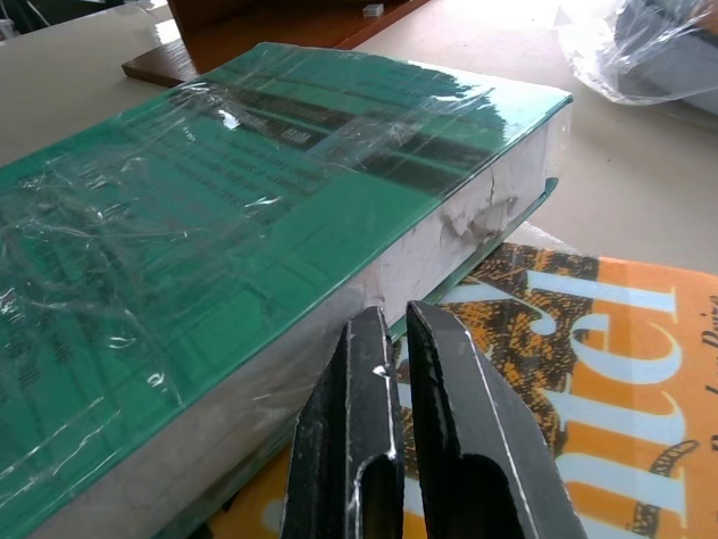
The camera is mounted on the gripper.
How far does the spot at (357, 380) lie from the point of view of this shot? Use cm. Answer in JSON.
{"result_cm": 7.1}
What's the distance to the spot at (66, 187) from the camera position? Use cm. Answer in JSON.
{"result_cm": 15.3}
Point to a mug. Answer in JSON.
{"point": null}
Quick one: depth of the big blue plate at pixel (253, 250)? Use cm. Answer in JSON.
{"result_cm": null}
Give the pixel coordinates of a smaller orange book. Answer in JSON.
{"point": [610, 338]}
